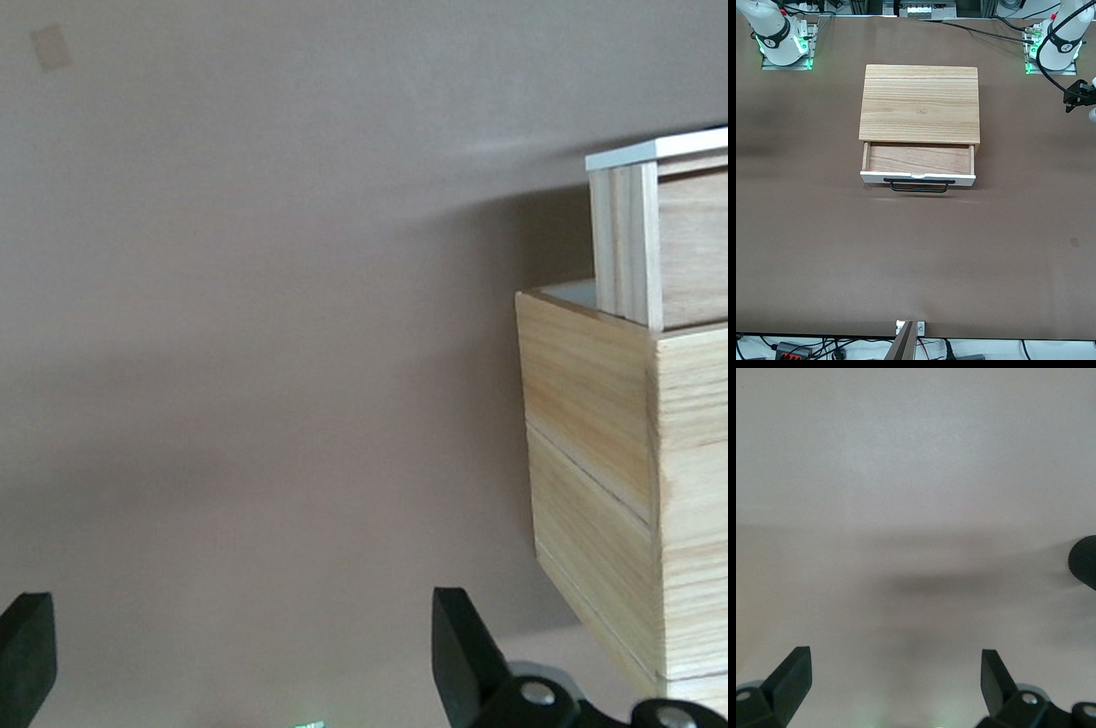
What is the separation between the fingertips and the casing at pixel <678, 504>?
The separation between the fingertips and the casing at pixel <678, 504> measures 29 cm.
